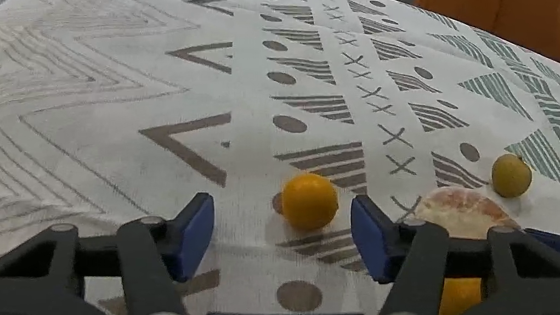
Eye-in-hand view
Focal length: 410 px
If the small yellow fruit seen at (512, 177) is going to bump into the round orange fruit seen at (308, 195) by moving sideways, it has to move which way in the picture, left or right? left
If the photo were cut along a vertical line running between the round orange fruit seen at (308, 195) and the small yellow fruit seen at (512, 177), which piece would hold the round orange fruit seen at (308, 195), the left or right one? left
